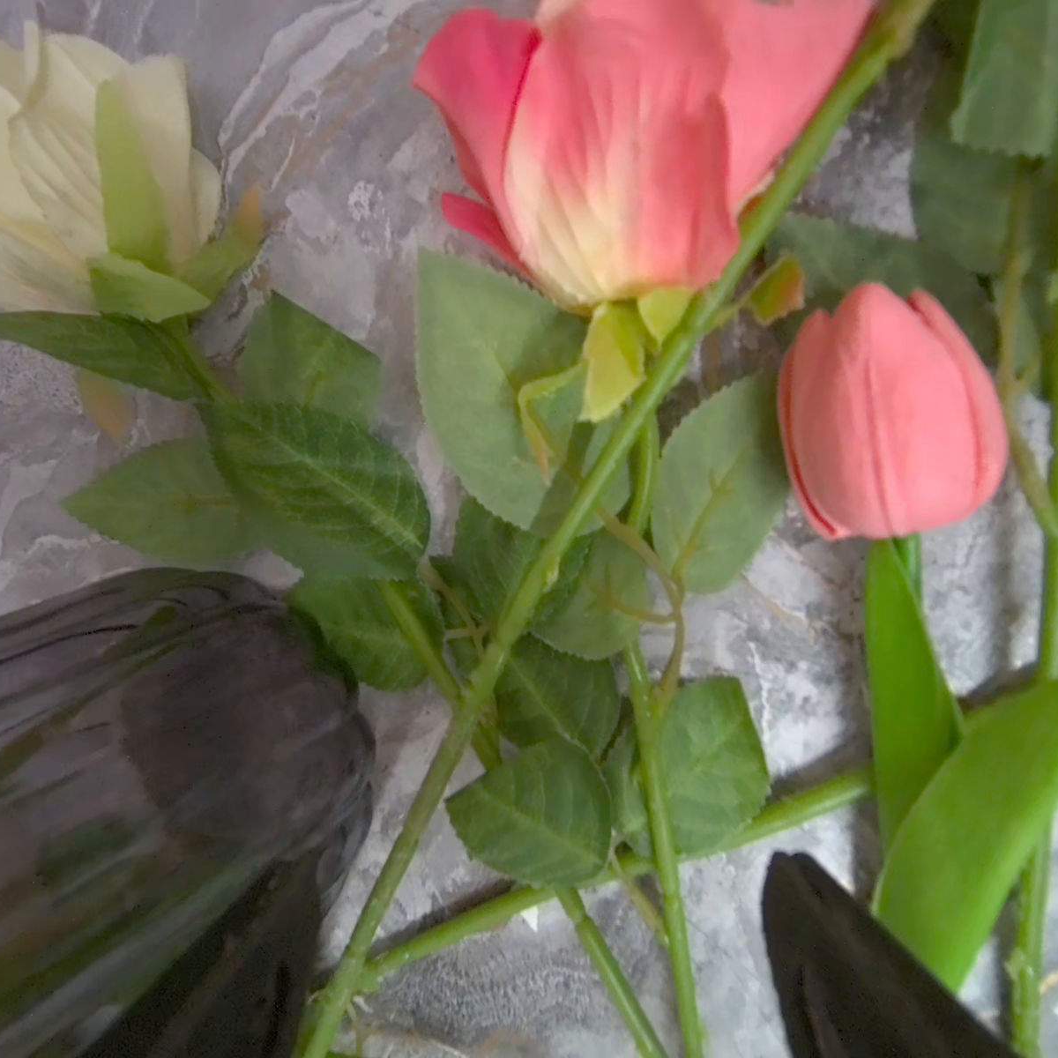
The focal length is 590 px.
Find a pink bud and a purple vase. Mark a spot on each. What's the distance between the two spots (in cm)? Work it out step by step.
Pink bud: pixel (891, 412), depth ≈ 10.0 cm
Purple vase: pixel (27, 778), depth ≈ 8.9 cm
Difference in the image plane ≈ 14.7 cm
Depth difference = 10.0 - 8.9 = 1.1 cm
Straight-line distance = √(difference in the image plane² + depth difference²) = √(14.7² + 1.1²) = 14.7 cm
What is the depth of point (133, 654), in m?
0.113
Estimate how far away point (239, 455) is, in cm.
13.7
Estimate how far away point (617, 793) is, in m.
0.141
